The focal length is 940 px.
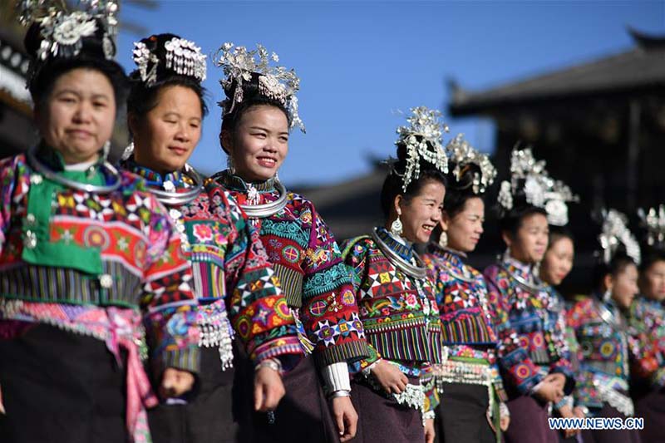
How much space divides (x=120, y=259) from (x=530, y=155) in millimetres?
3966

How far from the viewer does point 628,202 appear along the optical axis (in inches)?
668

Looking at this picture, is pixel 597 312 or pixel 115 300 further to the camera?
pixel 597 312

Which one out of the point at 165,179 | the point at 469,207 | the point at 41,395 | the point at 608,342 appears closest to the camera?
the point at 41,395

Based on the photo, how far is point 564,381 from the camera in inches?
215

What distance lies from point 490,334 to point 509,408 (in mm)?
616

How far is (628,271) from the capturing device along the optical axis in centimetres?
700

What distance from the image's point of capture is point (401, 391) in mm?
4207

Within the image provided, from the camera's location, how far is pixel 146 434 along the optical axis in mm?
2830

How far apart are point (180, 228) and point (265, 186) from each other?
2.51 ft

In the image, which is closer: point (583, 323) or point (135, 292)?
point (135, 292)

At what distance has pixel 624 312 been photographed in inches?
280

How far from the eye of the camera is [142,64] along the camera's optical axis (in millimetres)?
3232

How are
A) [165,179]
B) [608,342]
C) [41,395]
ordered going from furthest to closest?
[608,342], [165,179], [41,395]

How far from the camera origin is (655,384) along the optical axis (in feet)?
22.7

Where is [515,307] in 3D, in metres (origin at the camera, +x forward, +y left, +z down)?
(5.47, -1.07, 0.50)

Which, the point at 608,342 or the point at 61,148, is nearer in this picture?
the point at 61,148

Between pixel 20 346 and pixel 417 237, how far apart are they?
2.32 meters

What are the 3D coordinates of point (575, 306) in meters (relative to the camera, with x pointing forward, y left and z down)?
(6.59, -1.71, 0.60)

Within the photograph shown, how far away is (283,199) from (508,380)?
2154 millimetres

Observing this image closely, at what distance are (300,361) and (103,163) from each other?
1.23 metres

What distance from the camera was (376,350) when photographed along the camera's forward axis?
425 cm

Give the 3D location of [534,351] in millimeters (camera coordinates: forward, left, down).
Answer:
(5375, -1154, 742)
